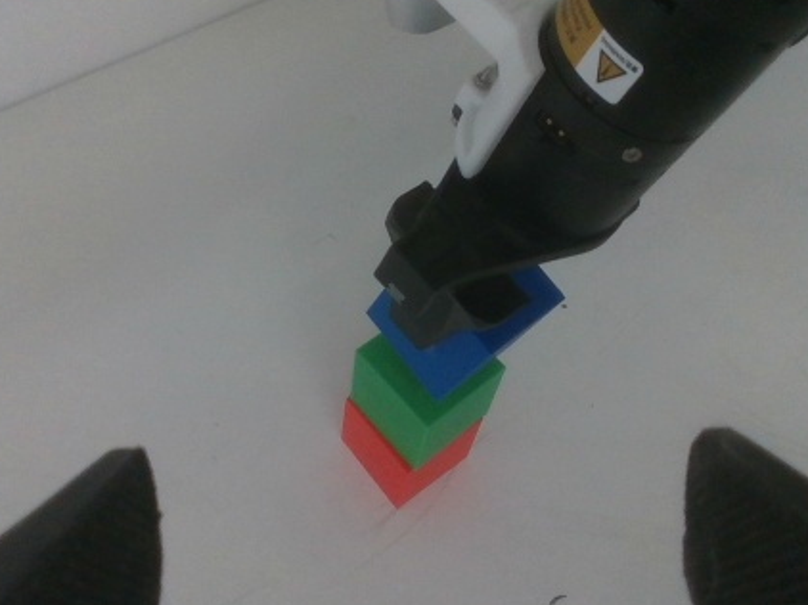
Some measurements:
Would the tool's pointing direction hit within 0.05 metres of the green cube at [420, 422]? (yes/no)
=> no
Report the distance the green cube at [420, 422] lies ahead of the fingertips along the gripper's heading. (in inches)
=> about 9.2 inches
